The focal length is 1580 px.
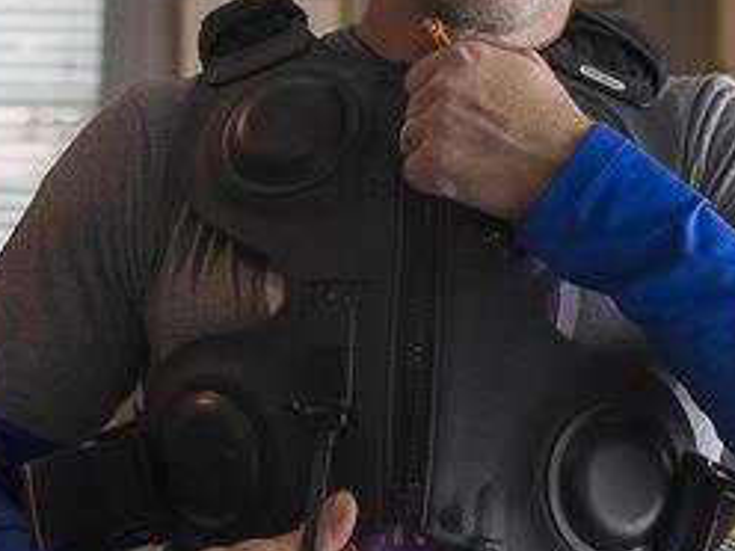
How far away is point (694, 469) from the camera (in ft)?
3.38

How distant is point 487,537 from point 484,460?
5cm

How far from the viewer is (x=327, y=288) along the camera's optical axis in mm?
1006

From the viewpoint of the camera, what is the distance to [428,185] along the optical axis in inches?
37.6

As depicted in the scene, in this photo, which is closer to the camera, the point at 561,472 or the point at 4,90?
the point at 561,472

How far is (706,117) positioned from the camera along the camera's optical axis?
3.62 ft

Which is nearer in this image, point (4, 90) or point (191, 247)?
point (191, 247)

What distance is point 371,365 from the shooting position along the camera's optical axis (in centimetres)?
99

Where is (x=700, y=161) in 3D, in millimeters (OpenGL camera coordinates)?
(232, 79, -1093)

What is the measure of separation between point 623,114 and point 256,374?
1.00 feet

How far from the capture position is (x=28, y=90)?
182 inches

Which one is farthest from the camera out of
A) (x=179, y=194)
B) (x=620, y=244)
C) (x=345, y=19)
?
(x=345, y=19)

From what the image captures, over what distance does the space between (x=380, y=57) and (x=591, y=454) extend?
32cm

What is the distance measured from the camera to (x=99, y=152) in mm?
1129

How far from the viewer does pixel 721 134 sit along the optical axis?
3.60ft

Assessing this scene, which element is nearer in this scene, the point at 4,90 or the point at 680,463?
the point at 680,463

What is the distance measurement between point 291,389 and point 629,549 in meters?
0.24

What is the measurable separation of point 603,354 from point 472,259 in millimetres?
106

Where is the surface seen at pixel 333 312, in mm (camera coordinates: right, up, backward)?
(-21, -23, -1000)

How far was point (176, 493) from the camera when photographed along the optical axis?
1045 mm

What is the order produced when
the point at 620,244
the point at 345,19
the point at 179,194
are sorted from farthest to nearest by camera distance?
the point at 345,19, the point at 179,194, the point at 620,244

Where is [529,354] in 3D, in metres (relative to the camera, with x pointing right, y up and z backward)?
(0.10, -0.05, -1.01)

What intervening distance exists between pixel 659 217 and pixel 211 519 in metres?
0.35
